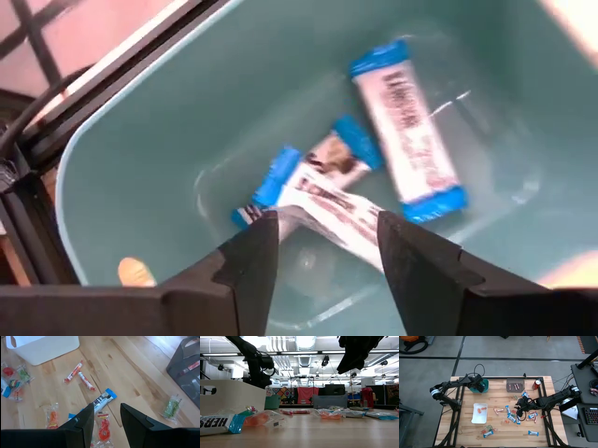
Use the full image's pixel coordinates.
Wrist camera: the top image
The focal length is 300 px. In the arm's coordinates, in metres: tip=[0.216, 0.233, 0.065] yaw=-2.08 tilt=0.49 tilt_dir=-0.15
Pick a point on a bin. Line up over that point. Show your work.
Bin: at (186, 102)
Where the gripper would land: (338, 218)
Offset right in the image ≈ -0.065 m
Offset up in the image ≈ 0.053 m
Image right, in the arm's axes = (cos(yaw), sin(yaw)) = (cos(-2.08), sin(-2.08)) = (-0.487, -0.873)
Image up, in the arm's axes = (-sin(yaw), cos(yaw)) = (0.873, -0.487)
Move = offset right * image right + offset up * image up = -0.065 * (-0.487, -0.873) + 0.053 * (0.873, -0.487) = (0.078, 0.031) m
Goal = tip + move = (0.216, 0.233) + (0.078, 0.031) = (0.294, 0.264) m
Distance to move = sqrt(0.078^2 + 0.031^2) = 0.084 m
Lined up before the move (within 0.02 m)? 0.084 >= 0.02, so no
